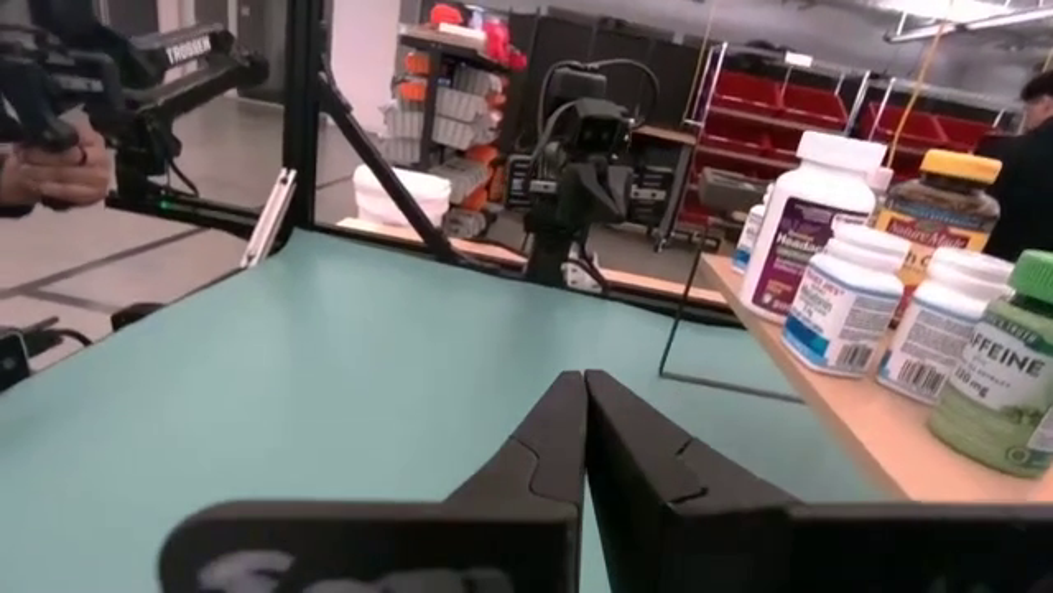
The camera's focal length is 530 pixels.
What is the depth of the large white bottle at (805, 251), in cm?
35.9
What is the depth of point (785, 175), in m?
0.375
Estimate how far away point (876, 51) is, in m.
4.297
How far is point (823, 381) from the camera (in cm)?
30.9
